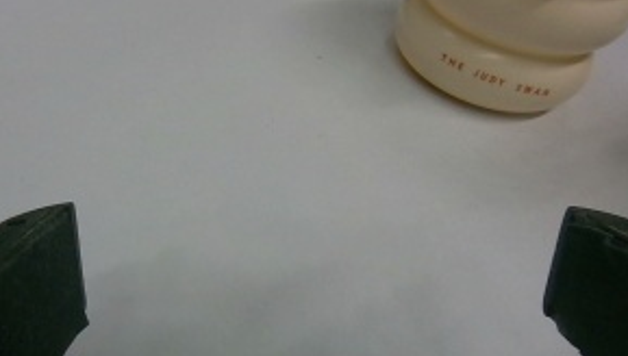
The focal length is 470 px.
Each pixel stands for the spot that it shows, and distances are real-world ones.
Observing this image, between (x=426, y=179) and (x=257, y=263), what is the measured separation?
87 millimetres

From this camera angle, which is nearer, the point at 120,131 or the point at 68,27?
the point at 120,131

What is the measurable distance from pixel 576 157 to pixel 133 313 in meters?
0.214

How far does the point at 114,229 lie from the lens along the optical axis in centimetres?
15.6

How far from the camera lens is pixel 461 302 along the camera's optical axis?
0.166 m

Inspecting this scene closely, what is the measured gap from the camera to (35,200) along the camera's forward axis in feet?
0.514

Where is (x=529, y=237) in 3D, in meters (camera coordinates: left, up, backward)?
(-0.085, -0.024, -0.195)

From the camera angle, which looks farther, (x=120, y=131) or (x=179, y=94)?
(x=179, y=94)

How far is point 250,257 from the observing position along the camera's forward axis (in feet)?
0.525

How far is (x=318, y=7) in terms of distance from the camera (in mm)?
293

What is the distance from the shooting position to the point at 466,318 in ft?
0.532

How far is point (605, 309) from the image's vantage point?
0.243 feet

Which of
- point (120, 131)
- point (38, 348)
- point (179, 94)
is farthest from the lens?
point (179, 94)

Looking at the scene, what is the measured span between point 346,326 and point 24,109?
6.06 inches

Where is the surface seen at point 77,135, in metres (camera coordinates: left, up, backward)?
(0.095, 0.017, -0.181)

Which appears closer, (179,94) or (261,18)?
(179,94)

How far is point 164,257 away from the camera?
15.3 cm

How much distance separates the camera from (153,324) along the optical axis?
0.136m

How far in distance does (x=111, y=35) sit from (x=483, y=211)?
193 mm

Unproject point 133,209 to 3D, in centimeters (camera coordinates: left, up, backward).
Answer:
(6.5, -1.1, -16.3)

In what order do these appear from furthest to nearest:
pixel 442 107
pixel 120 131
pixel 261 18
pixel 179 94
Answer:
pixel 261 18, pixel 442 107, pixel 179 94, pixel 120 131

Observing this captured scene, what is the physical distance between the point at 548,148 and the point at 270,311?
0.167 metres

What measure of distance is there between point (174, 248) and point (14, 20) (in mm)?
160
